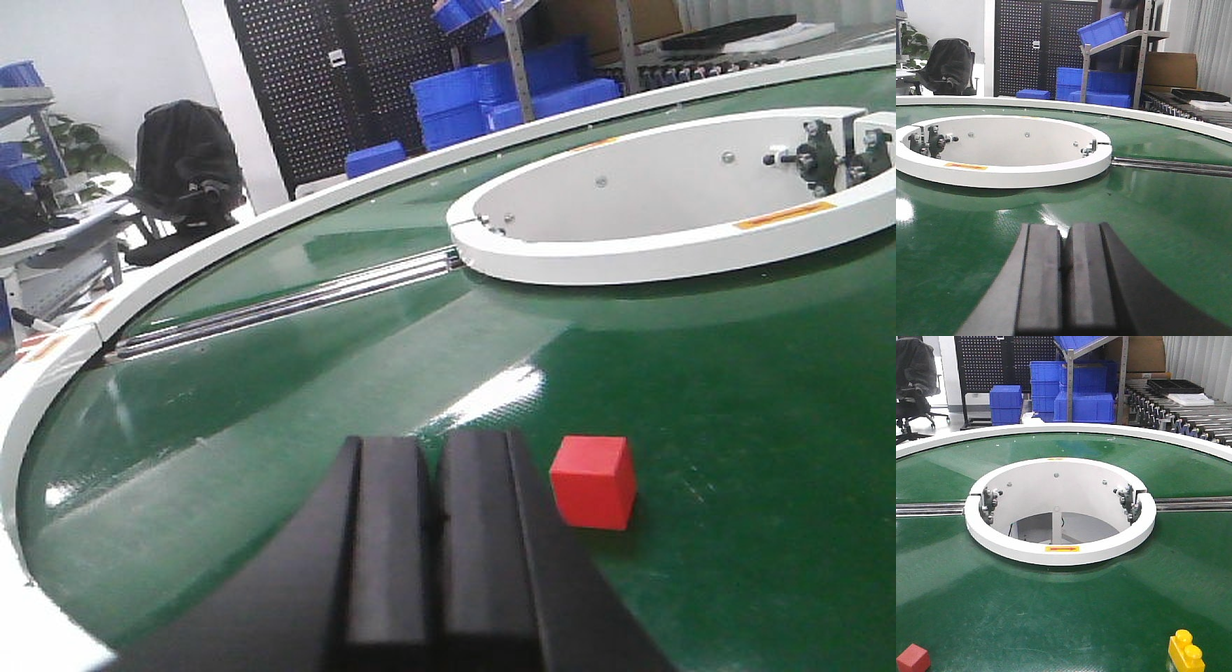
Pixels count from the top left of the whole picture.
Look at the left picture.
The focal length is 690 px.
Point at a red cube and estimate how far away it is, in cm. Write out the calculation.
Location: (595, 480)
Edge pixels: (593, 435), (593, 528)
Span in the image = 528 - 435 = 93 px
True span ≈ 4.8 cm
Depth = focal length * true span / span in the image = 690 * 4.8 / 93 = 35.6 cm
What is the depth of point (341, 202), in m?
1.543
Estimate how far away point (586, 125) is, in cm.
168.7
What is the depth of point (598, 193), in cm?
119.7
